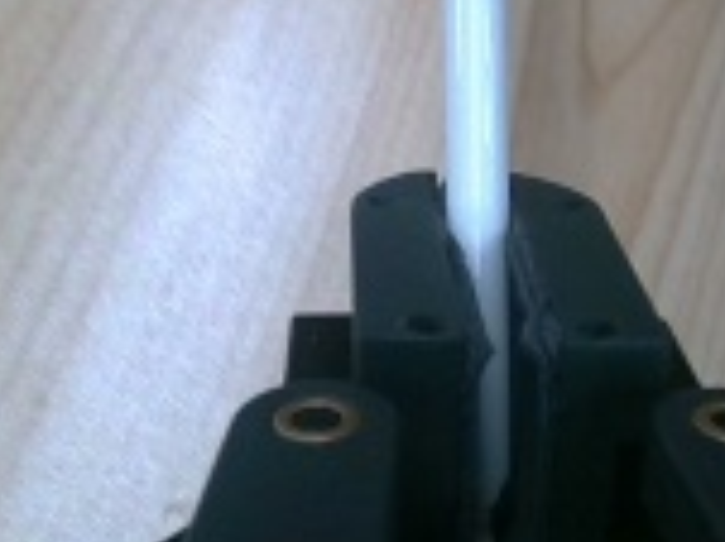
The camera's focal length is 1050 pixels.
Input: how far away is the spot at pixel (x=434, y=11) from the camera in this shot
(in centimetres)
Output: 16 centimetres.
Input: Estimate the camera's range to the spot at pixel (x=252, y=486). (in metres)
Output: 0.07 metres.
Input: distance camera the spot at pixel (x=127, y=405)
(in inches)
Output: 5 inches.
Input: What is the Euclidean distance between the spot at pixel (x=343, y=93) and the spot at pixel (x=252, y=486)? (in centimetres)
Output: 9 centimetres.
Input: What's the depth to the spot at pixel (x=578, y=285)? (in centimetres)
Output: 9 centimetres.
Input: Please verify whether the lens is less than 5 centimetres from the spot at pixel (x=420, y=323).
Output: No.
